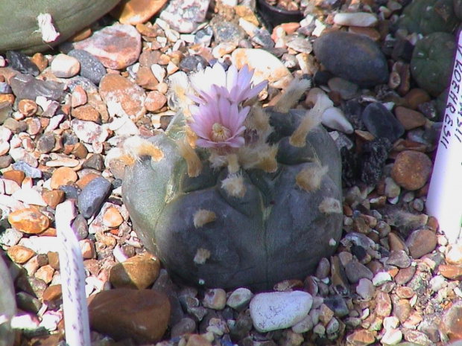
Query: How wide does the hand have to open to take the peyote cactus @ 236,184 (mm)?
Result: 71 millimeters
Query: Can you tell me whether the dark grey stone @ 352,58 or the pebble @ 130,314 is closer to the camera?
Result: The pebble
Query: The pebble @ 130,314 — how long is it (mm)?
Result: 25 millimeters
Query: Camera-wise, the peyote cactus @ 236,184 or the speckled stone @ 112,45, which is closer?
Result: The peyote cactus
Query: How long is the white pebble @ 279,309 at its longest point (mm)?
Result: 20 millimeters
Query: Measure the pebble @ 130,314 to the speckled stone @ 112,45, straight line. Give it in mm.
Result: 152 millimeters
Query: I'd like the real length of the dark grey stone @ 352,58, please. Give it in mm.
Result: 34 millimeters
